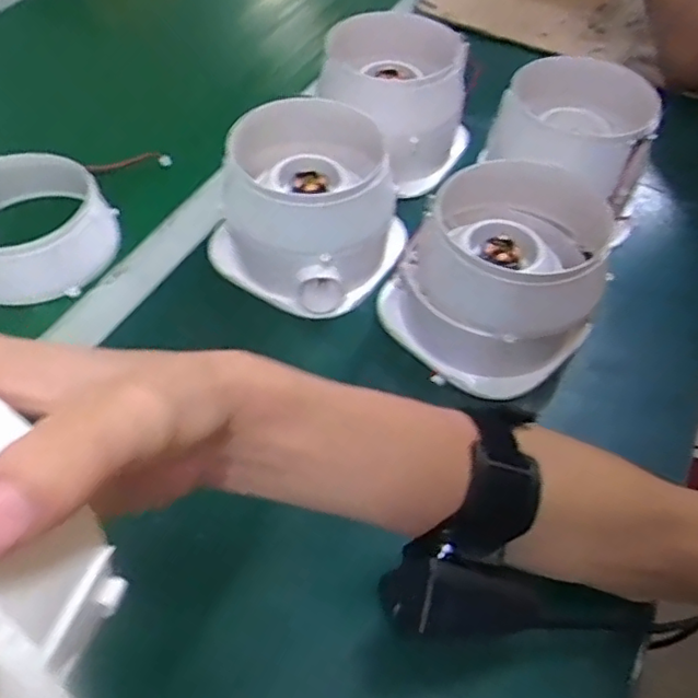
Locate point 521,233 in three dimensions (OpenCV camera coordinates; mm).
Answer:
(122, -82, 463)

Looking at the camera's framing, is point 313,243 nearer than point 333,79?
Yes

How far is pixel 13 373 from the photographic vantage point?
0.600 ft

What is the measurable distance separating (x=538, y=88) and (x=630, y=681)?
0.45 meters

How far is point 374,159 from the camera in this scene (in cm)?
51.3

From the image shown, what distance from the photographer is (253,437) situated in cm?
23.7

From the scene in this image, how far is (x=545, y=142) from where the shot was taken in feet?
1.65

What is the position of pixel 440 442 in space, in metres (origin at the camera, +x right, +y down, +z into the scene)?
(0.039, 0.040, 0.281)

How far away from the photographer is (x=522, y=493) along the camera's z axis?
0.29 meters

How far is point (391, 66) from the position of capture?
577 millimetres

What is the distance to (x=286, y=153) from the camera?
20.57 inches

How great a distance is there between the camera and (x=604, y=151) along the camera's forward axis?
1.619 feet

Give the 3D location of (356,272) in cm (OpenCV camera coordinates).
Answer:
(0.6, -6.0, 51.4)

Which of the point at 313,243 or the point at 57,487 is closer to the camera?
the point at 57,487

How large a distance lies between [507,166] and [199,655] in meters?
0.37

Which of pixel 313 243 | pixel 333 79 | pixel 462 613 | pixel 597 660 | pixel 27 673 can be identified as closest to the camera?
pixel 27 673

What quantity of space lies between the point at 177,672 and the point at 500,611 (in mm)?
176

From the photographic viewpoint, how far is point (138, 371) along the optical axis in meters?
0.19

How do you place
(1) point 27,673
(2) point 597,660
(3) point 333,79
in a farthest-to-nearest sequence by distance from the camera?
(3) point 333,79, (2) point 597,660, (1) point 27,673

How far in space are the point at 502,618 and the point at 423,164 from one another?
0.40m

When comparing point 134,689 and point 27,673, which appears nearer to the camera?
point 27,673

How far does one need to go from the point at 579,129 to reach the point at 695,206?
13.1 centimetres

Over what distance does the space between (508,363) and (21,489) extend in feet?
1.22
